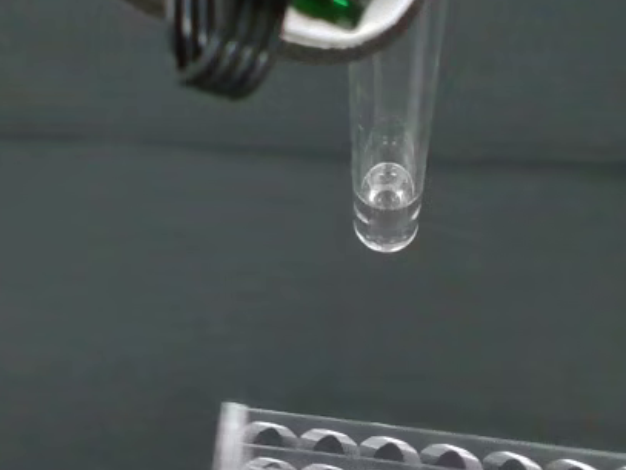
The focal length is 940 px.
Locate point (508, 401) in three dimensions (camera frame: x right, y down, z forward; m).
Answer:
(0.095, 0.082, 0.464)

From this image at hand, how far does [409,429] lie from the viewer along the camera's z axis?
0.448 meters

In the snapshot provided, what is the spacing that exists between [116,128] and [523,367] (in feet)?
0.899

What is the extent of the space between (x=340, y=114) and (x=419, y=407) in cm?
19.8

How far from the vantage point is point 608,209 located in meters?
0.536

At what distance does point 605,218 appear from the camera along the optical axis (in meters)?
0.532

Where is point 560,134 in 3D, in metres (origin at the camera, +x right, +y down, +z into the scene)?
(0.148, -0.060, 0.569)

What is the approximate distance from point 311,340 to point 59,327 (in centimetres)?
13.0

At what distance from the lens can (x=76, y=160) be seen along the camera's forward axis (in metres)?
0.548

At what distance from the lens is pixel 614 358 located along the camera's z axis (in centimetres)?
48.0

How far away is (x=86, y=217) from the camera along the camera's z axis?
1.717 ft

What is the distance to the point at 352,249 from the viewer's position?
51.5cm

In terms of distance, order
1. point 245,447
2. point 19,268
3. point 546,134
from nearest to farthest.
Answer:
point 245,447 < point 19,268 < point 546,134

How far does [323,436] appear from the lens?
0.444 metres

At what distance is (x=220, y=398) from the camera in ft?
1.509

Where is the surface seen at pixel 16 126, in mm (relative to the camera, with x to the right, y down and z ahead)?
(-178, -65, 562)

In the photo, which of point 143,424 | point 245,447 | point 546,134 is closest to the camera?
point 245,447

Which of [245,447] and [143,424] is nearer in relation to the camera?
[245,447]

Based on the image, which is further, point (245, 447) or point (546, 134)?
point (546, 134)

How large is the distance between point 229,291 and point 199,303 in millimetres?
18

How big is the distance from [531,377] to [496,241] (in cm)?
8.3

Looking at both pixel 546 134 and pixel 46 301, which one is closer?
pixel 46 301

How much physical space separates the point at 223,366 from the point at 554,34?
12.61 inches
